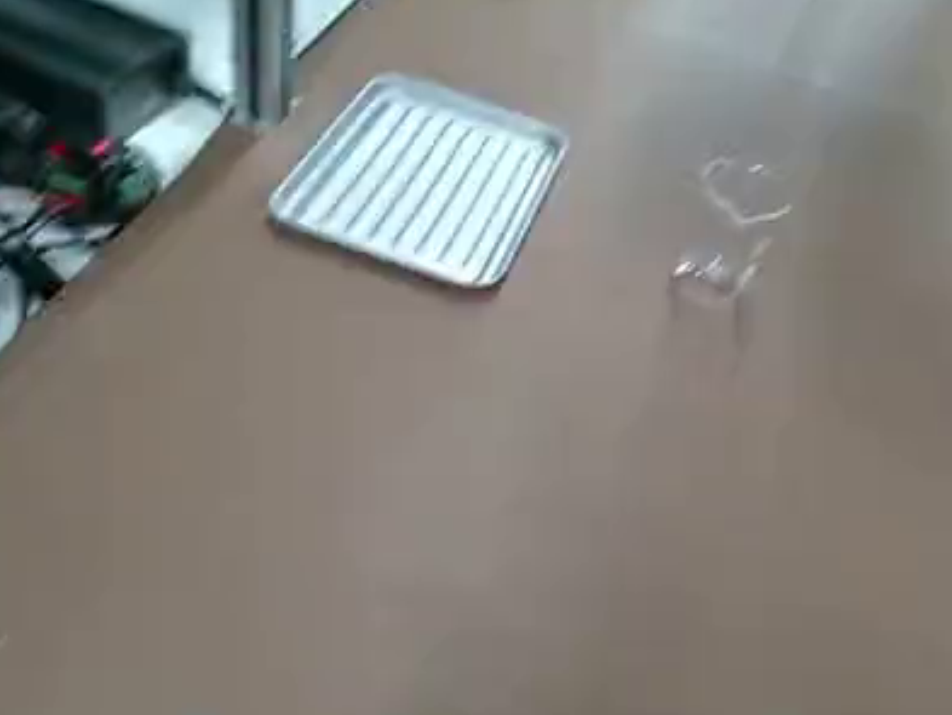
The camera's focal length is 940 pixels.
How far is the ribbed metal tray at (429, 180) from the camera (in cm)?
84.5
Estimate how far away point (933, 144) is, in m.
1.089
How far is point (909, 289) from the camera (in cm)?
88.8
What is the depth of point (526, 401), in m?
0.694
